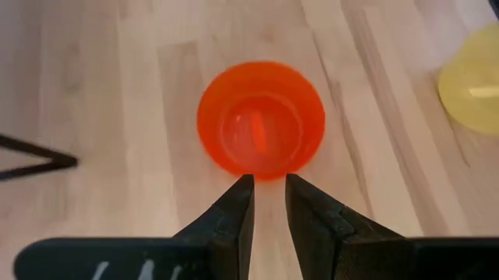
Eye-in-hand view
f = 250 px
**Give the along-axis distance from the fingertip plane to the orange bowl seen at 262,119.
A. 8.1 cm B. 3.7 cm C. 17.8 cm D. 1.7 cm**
C

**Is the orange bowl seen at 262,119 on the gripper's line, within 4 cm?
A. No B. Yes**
B

